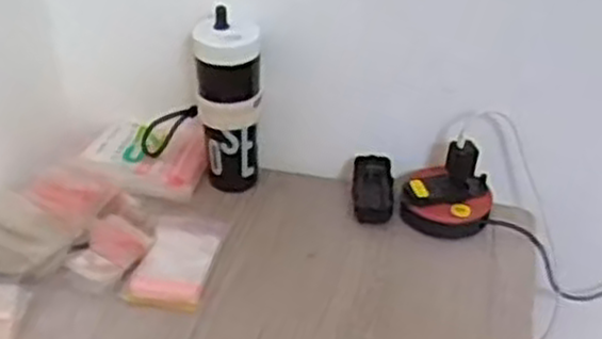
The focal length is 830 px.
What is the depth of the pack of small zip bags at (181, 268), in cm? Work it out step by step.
Endpoints: (193, 216), (155, 306)
Real size ≈ 12.1 cm
Size in the image = √((193 - 155)² + (306 - 216)²) = 98 px
Distance = focal length × real size / size in the image = 830 × 12.1 / 98 = 102.5 cm
